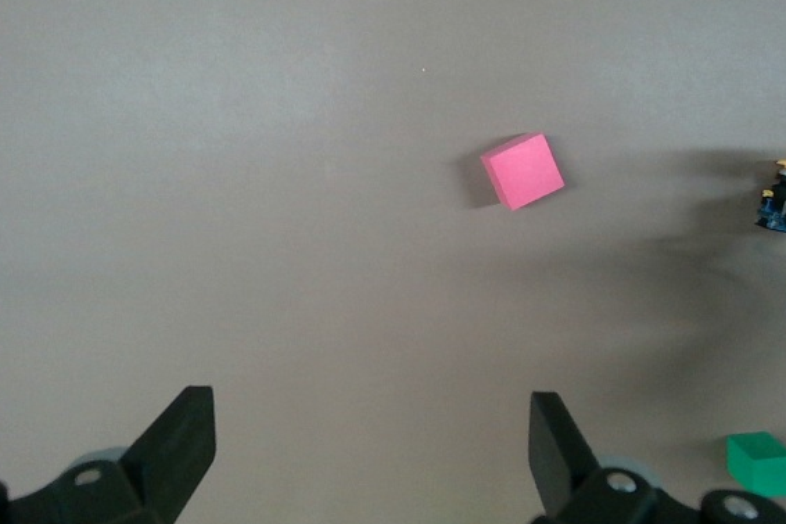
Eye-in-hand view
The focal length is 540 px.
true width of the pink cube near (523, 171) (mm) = 64
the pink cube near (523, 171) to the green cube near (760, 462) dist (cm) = 44
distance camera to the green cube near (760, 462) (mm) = 607
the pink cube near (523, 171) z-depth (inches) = 21
